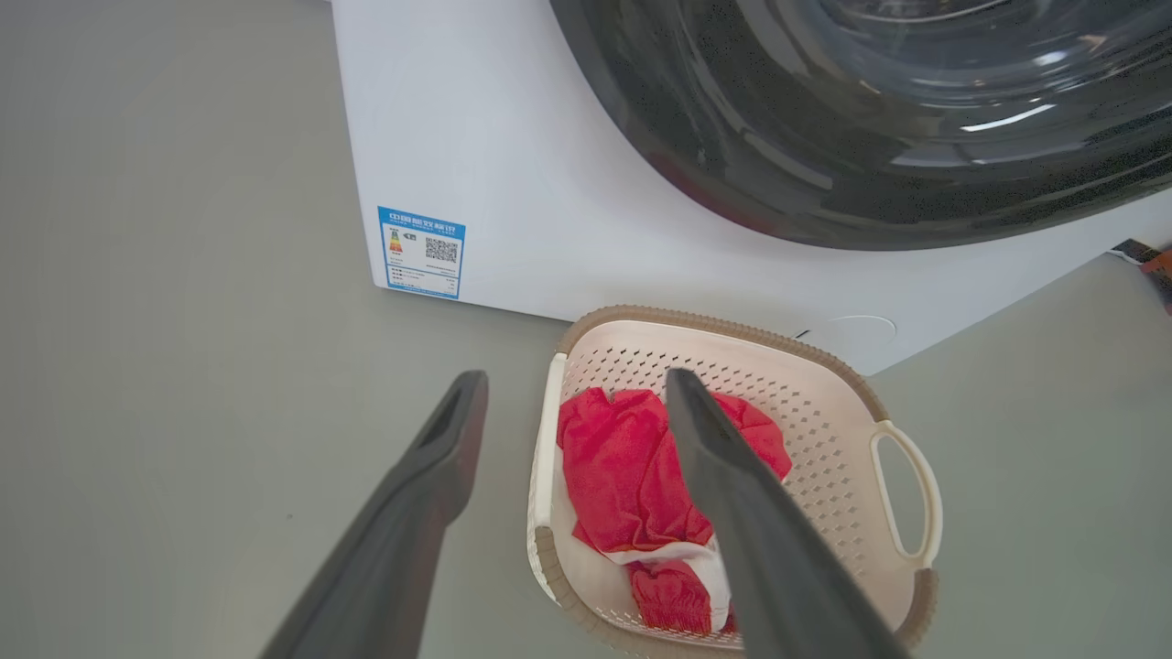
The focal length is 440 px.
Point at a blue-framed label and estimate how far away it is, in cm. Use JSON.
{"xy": [421, 239], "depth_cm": 38.6}
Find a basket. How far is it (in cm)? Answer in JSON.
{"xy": [620, 349], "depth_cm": 38.1}
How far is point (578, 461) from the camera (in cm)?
39.9
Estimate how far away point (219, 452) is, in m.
0.342
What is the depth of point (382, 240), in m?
0.390
